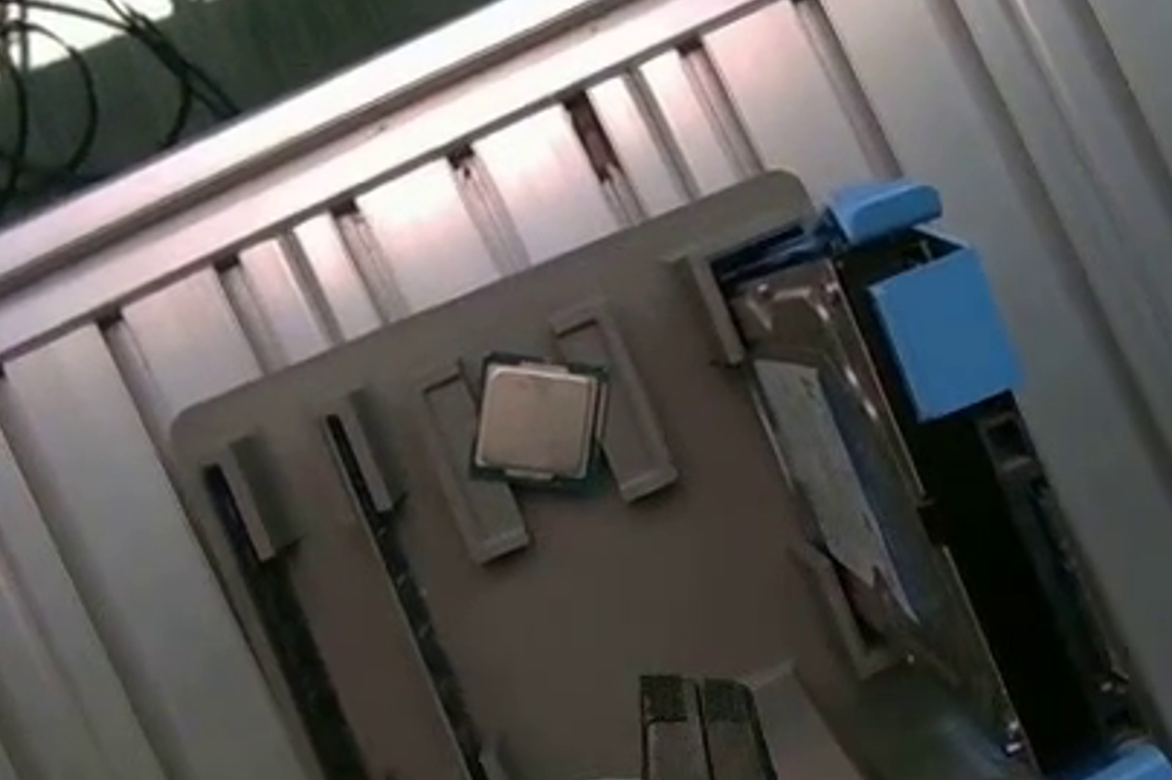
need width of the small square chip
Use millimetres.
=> 35 millimeters
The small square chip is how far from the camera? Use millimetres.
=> 338 millimeters
